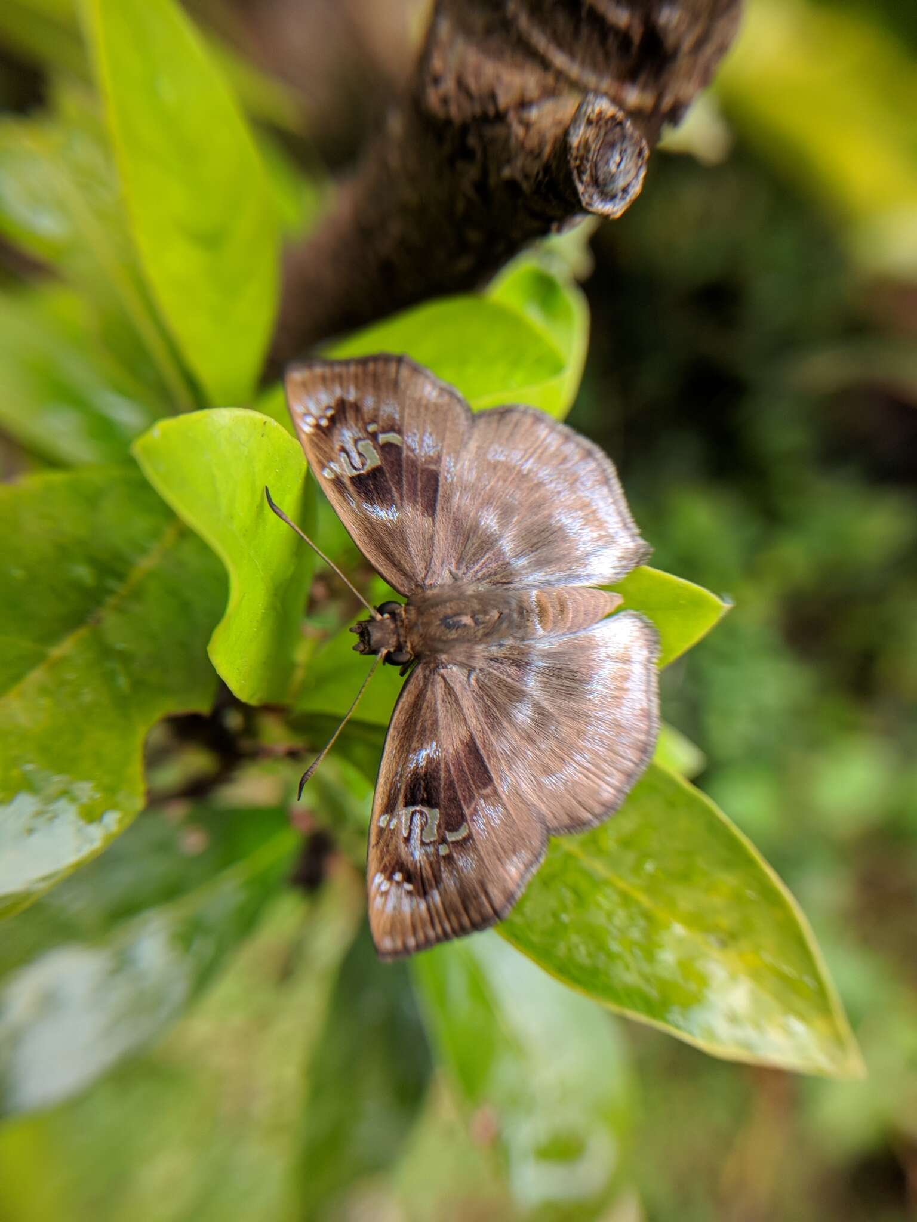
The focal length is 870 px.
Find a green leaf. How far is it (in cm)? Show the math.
Pixel: (686, 934)
Endpoints: (551, 841), (859, 1061)
Size in the image = sqrt((859 - 551)**2 + (1061 - 841)**2) = 379 px
Actual size ~ 2.6 cm
Distance from the camera = focal length * actual size / size in the image = 870 * 2.6 / 379 = 6.0 cm
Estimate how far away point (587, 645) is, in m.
0.07
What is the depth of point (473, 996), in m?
0.09
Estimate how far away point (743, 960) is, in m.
0.06
